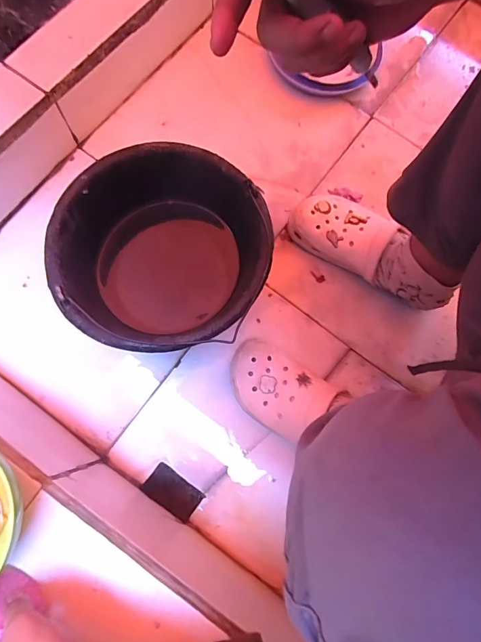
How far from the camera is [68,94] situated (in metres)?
0.59

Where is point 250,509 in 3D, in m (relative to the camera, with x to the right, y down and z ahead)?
(0.015, 0.287, 0.588)

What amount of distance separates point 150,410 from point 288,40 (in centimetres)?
51.3

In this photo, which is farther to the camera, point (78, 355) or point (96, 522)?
point (78, 355)

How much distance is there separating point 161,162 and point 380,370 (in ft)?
1.52

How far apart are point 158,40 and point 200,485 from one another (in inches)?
29.95

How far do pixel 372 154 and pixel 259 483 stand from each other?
60.5 centimetres

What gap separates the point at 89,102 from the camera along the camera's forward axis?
627 mm

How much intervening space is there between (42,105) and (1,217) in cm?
18.8

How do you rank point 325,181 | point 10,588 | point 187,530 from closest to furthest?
point 10,588, point 187,530, point 325,181

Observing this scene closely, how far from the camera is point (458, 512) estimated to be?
0.13m

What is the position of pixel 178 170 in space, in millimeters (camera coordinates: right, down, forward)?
(-81, -197, 496)

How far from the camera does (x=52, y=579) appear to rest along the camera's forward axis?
1.217ft

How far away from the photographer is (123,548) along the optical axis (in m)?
0.38

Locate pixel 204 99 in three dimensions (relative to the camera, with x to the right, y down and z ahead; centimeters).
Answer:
(-6.9, -42.8, 73.5)

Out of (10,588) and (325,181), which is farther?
(325,181)

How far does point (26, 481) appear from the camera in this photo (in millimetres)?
381

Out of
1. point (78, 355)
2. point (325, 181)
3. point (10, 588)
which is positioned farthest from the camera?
point (325, 181)

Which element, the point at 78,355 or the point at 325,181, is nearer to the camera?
the point at 78,355

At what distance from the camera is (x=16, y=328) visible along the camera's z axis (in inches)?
23.98

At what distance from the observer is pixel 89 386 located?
60.9 cm

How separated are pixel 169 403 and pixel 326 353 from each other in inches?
10.50

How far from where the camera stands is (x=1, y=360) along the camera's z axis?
23.34 inches
